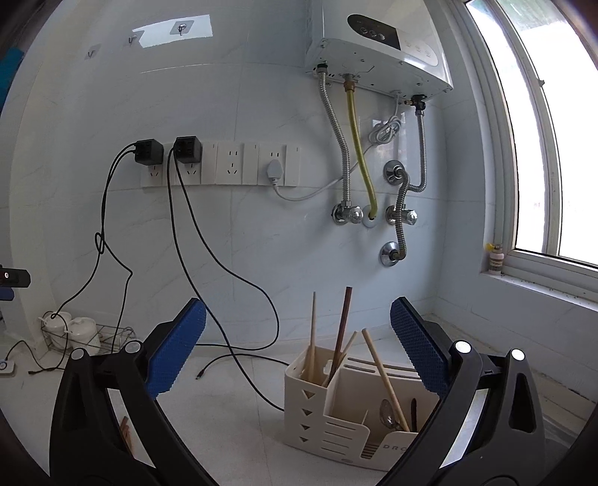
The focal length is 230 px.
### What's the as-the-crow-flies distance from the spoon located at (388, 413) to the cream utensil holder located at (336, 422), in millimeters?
roughly 62 millimeters

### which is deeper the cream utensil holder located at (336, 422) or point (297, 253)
point (297, 253)

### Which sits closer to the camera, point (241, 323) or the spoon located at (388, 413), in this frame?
the spoon located at (388, 413)

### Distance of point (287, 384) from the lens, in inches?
roughly 9.0 inches

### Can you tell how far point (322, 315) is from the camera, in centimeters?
roughly 53.5 centimeters

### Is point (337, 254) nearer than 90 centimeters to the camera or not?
yes

